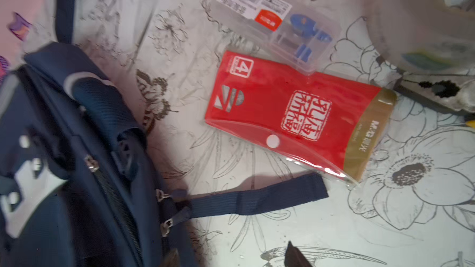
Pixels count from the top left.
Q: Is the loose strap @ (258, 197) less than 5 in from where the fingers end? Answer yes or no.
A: Yes
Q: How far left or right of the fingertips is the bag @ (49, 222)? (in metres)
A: Left 0.173 m
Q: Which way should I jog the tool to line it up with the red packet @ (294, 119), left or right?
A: Right
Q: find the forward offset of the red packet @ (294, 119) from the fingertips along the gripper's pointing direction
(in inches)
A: 4.2 in
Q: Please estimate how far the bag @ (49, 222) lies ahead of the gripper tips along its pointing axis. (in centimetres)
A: 6.8 cm
